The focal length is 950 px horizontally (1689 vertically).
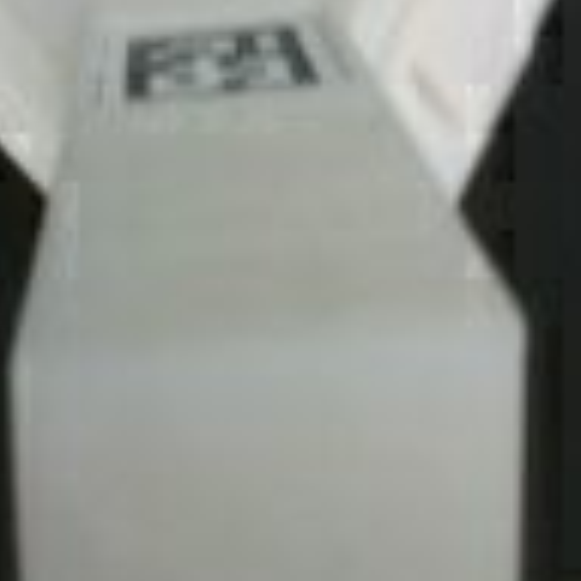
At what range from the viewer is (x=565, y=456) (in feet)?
0.747

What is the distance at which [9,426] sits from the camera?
0.653 ft

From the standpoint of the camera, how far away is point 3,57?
0.160 m

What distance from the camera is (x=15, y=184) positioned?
0.619ft

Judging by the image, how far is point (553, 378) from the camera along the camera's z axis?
0.223m

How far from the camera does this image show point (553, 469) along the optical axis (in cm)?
22.8

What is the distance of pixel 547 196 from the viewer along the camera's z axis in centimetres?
21.3

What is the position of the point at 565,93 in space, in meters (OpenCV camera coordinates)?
(0.058, -0.024, 0.209)

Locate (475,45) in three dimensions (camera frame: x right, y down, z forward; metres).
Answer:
(0.032, -0.024, 0.172)

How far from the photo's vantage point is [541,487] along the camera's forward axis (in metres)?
0.228

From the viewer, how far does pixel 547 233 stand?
215 millimetres
